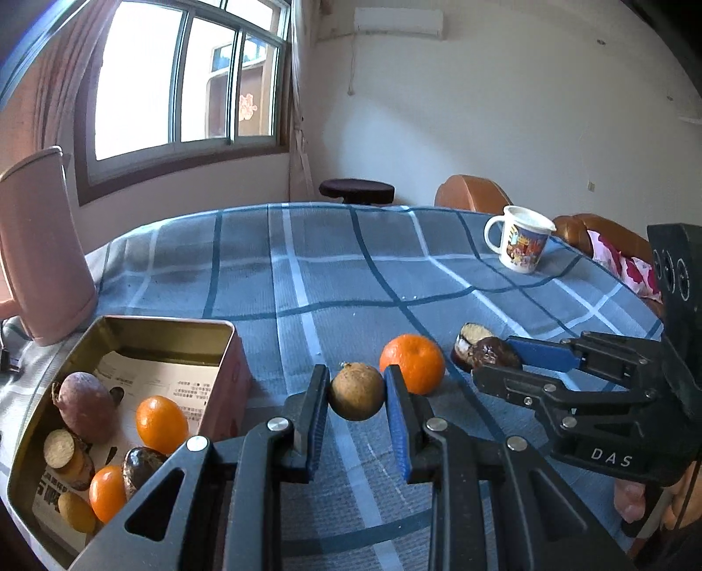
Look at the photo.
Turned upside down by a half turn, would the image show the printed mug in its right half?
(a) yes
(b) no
b
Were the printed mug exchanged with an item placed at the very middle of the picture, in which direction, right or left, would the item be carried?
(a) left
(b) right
b
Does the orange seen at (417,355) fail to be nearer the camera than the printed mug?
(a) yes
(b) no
b
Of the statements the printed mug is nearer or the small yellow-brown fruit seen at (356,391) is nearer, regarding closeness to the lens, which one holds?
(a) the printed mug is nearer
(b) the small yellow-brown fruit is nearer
b
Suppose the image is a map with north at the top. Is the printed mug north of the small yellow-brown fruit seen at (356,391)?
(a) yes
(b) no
a
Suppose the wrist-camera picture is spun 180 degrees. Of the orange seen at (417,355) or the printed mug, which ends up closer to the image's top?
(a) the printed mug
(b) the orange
b
